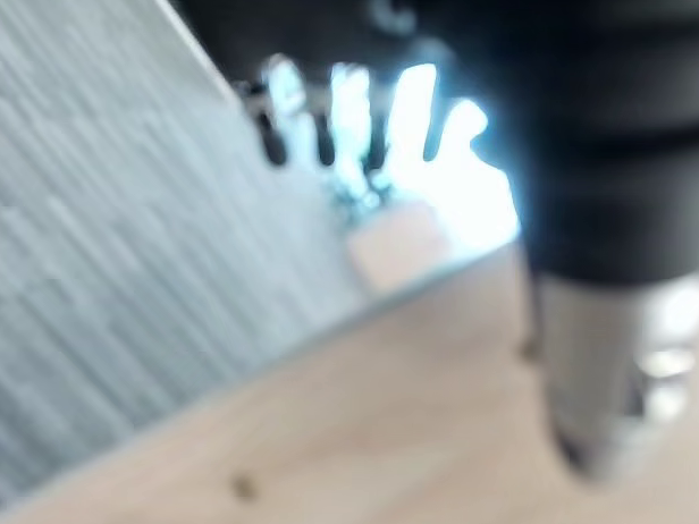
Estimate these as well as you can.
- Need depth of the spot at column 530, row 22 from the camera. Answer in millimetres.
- The spot at column 530, row 22 has a depth from the camera of 63 millimetres.
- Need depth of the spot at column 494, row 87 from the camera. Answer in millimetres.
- The spot at column 494, row 87 has a depth from the camera of 73 millimetres.
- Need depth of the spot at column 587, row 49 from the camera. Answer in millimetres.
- The spot at column 587, row 49 has a depth from the camera of 61 millimetres.
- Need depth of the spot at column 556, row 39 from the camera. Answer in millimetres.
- The spot at column 556, row 39 has a depth from the camera of 63 millimetres.
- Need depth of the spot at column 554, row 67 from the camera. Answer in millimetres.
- The spot at column 554, row 67 has a depth from the camera of 65 millimetres.
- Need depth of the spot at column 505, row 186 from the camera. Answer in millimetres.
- The spot at column 505, row 186 has a depth from the camera of 134 millimetres.
